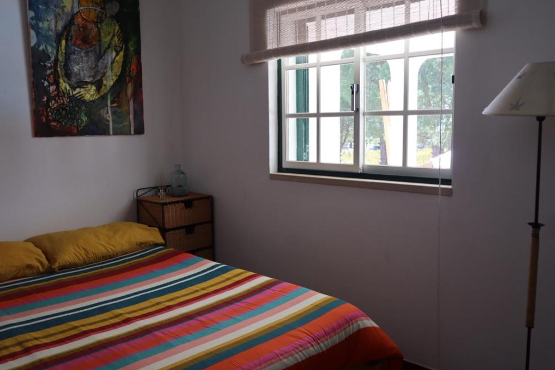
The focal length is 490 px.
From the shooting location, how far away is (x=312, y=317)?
6.50 ft

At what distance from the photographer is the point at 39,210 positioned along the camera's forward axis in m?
3.06

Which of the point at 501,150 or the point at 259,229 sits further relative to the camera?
the point at 259,229

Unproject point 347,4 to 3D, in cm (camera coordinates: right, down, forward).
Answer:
(38, -98, 266)

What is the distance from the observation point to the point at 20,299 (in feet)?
7.43

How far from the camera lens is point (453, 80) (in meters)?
2.34

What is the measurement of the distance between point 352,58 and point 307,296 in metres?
1.39

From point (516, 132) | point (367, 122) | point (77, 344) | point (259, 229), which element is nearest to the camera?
point (77, 344)

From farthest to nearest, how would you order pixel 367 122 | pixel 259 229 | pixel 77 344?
pixel 259 229 > pixel 367 122 > pixel 77 344

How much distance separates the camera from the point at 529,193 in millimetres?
2157

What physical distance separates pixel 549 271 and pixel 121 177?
2681 millimetres

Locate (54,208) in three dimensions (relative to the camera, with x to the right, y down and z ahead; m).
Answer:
(-1.42, 0.15, 3.13)

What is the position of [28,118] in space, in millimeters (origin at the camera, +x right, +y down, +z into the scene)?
(-1512, -406, 2984)

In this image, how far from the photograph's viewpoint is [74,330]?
1933mm

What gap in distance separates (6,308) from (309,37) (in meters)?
2.08

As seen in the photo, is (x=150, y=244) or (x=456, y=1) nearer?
(x=456, y=1)

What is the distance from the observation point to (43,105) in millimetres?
3025

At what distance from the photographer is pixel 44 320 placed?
6.67 ft

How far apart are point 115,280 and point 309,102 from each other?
1.55 metres

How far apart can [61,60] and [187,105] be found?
0.96 metres

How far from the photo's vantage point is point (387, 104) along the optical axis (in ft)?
8.83

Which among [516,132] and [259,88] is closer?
[516,132]

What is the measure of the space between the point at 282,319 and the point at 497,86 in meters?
1.40
